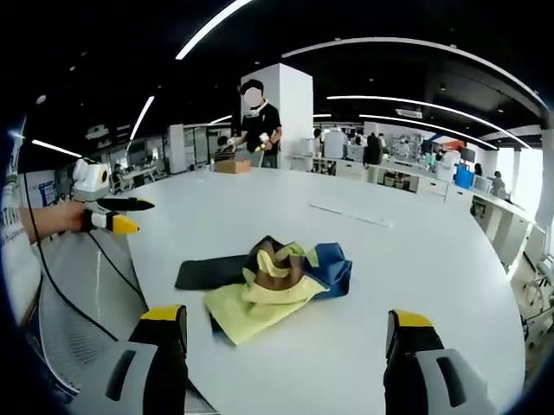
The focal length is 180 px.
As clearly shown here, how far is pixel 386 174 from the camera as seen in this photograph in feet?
13.202

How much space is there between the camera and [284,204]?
0.655m

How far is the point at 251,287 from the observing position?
239 mm

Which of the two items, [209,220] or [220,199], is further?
[220,199]

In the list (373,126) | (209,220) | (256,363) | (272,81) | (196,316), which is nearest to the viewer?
(256,363)

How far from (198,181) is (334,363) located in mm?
1239

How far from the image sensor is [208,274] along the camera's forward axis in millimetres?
315

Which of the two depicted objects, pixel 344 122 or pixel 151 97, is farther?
pixel 344 122

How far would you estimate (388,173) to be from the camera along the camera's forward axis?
398.4 centimetres

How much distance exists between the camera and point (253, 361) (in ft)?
0.556

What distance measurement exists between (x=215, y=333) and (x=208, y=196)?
2.235 ft

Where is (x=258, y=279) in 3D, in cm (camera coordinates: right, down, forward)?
(-3.4, 7.5, 23.5)

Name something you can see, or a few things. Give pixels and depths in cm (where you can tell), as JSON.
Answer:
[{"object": "black strip", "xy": [212, 272], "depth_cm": 32.0}, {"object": "grey mesh chair", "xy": [78, 294]}, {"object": "cardboard box", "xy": [232, 167], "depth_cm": 128.7}, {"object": "person", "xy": [258, 121], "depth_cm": 153.9}]

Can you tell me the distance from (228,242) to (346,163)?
225.9 cm

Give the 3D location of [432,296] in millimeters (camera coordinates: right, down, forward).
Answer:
(258, 128, 222)

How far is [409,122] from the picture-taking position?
4.177 m

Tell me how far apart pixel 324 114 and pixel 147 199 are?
5.959 m

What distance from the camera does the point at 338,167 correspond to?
7.758ft
